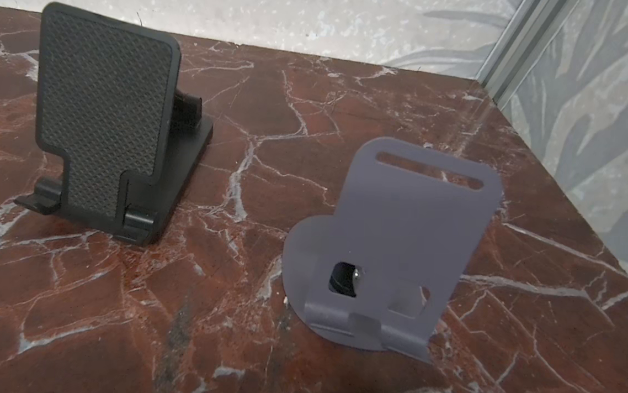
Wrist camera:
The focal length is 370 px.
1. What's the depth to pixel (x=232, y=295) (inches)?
7.7 in
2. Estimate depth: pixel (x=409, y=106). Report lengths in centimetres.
38.5 cm
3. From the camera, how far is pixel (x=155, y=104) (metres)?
0.166 m
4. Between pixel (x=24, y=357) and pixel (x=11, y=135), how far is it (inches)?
5.9 in
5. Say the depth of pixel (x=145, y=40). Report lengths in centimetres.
15.8 cm
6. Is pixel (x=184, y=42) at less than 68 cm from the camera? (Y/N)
Y
